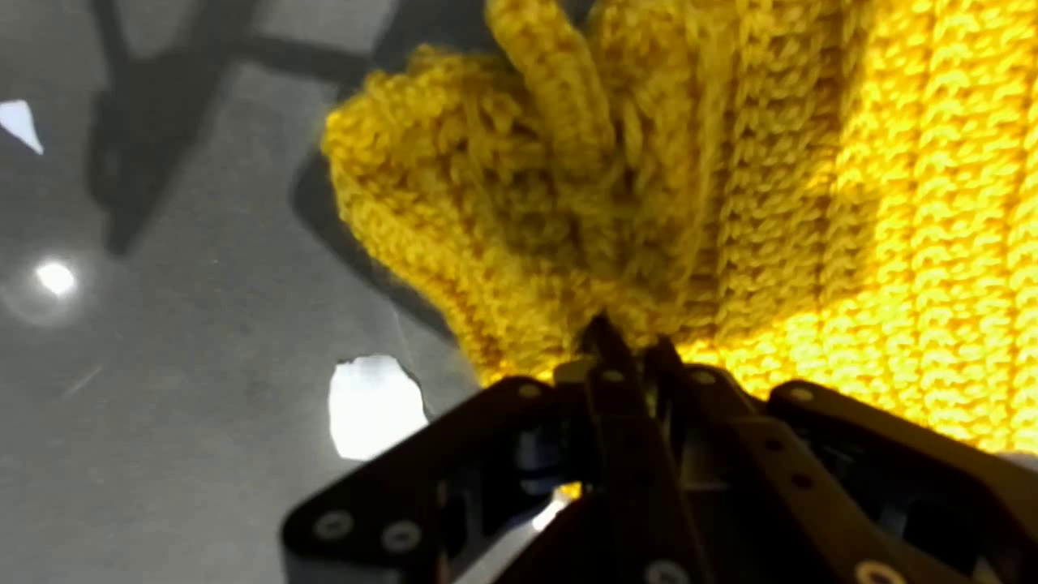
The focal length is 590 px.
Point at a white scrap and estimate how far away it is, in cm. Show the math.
Position in the image: (375, 408)
Opposite edges: (329, 419), (420, 389)
Span in the image = √((420 - 329)² + (419 - 389)²) = 96 px
Actual span ≈ 3.5 cm
Depth = focal length × actual span / span in the image = 590 × 3.5 / 96 = 21.5 cm
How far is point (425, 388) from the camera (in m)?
0.203
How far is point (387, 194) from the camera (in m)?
0.147
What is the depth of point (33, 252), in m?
0.181
